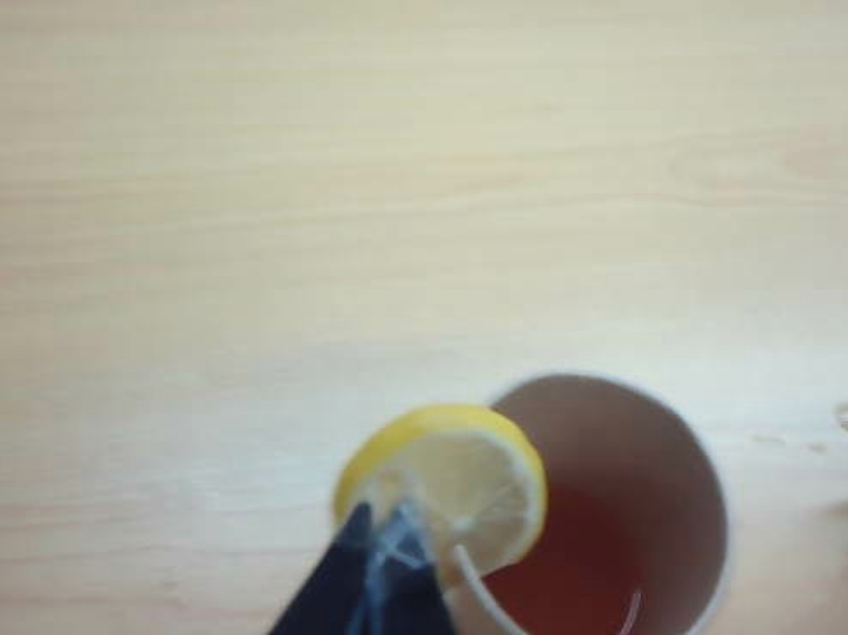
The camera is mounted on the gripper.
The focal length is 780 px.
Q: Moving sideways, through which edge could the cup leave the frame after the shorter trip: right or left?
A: right
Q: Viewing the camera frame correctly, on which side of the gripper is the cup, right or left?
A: right
